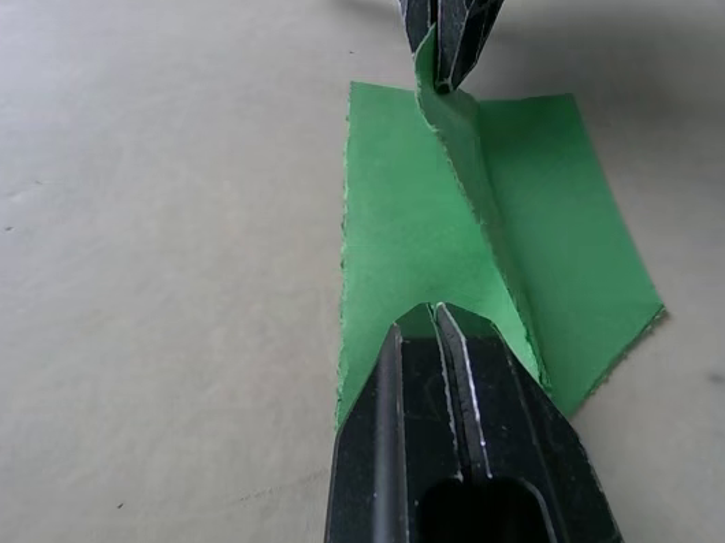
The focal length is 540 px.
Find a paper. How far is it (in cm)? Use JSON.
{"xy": [551, 270], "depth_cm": 11.8}
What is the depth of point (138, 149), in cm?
13.0
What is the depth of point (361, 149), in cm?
13.6
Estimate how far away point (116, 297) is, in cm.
10.3
